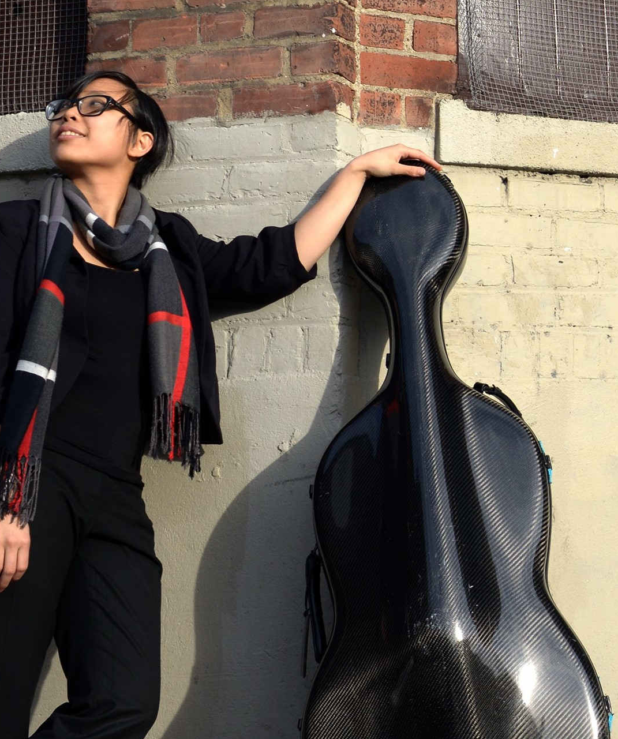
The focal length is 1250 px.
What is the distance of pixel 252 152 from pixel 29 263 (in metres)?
0.73

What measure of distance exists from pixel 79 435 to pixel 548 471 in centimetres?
101

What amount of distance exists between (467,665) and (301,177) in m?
1.30

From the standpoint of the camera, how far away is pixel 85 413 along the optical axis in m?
2.71

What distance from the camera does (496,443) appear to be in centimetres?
270

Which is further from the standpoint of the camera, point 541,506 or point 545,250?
point 545,250

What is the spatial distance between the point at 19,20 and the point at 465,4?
1265 mm

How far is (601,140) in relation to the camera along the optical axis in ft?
11.1

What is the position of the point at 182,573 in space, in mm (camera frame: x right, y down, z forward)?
(-313, 501, 3071)

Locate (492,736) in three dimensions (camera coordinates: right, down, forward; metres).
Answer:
(0.36, 0.73, 2.49)

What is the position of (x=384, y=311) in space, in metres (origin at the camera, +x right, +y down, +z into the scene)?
(0.19, -0.14, 3.12)

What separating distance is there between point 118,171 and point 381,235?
0.66 meters

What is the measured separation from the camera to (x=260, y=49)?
3.22 meters

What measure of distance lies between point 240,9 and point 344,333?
893 mm

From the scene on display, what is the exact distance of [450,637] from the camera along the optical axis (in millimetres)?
2529

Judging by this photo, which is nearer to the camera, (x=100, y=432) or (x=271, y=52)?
(x=100, y=432)

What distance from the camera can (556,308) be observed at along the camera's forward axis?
3311mm

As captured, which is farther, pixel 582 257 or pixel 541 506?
pixel 582 257

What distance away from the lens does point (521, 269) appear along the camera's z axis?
3294mm

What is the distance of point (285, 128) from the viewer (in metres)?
3.18

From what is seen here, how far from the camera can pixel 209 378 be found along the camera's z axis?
9.55 feet
